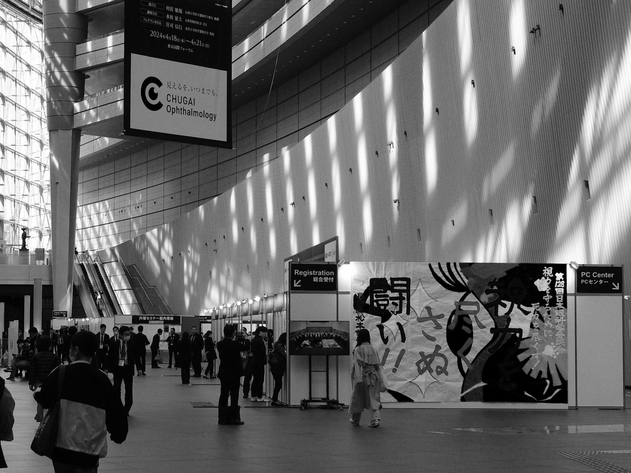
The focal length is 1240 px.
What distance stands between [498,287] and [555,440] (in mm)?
7430

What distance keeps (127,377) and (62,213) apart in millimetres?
51384

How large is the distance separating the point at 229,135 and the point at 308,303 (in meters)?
5.58

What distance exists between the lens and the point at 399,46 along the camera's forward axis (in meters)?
46.5

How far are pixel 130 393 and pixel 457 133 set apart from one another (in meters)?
17.1

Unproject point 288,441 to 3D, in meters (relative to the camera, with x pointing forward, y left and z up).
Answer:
(15.94, 0.35, -2.63)

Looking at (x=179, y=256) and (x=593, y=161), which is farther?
(x=179, y=256)

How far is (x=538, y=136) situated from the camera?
97.5ft

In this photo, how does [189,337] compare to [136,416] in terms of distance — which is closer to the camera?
[136,416]

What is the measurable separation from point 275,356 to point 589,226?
7773 millimetres

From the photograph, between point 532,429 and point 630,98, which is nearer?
point 532,429

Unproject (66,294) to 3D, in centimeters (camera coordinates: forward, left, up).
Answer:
(7031, 1430, -335)

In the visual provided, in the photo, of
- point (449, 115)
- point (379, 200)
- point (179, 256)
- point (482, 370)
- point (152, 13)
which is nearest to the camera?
point (152, 13)

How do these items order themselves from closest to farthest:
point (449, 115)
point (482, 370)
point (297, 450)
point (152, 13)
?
1. point (297, 450)
2. point (152, 13)
3. point (482, 370)
4. point (449, 115)

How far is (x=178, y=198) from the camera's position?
7454cm

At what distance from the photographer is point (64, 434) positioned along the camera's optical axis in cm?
763

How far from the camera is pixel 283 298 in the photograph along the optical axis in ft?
86.4

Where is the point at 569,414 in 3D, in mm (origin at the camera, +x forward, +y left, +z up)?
(21977, -4364, -3077)

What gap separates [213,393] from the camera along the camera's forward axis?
2942cm

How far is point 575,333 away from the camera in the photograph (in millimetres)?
23493

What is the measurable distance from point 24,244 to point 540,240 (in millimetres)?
52287

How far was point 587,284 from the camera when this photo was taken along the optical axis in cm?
2366

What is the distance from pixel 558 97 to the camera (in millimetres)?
28534
